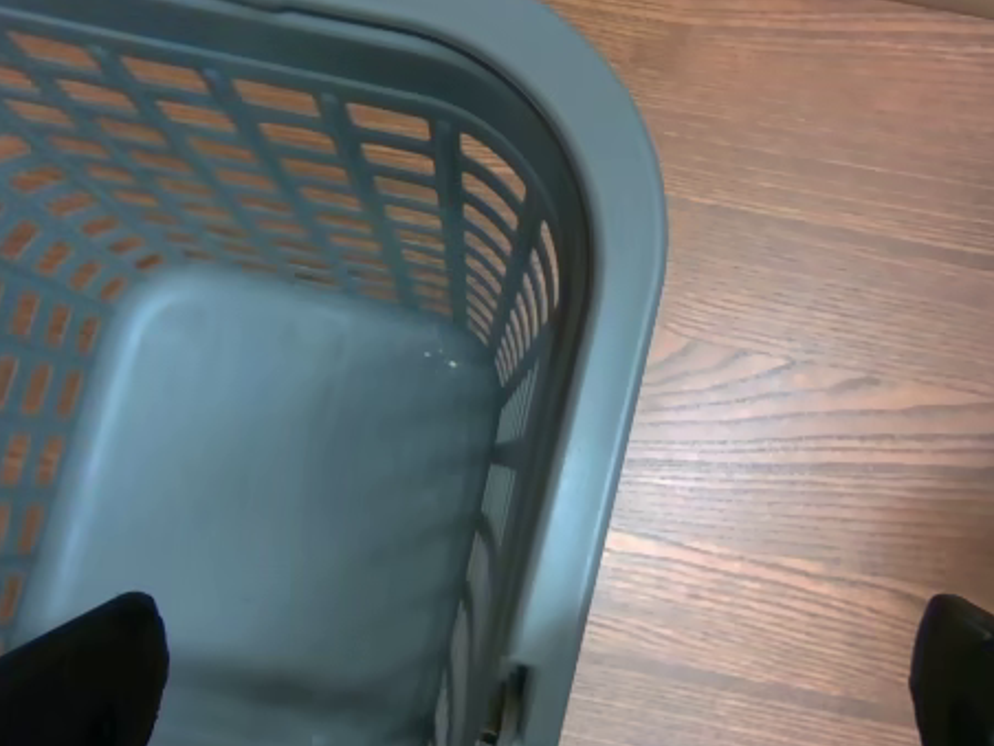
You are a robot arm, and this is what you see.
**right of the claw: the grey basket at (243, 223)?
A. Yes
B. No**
B

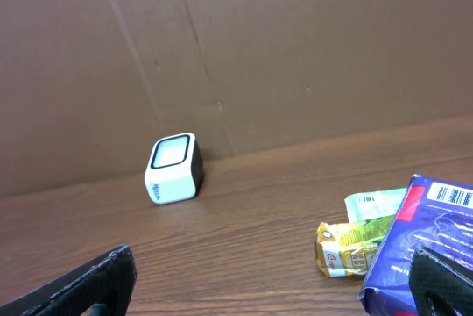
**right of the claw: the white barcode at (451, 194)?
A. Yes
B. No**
A

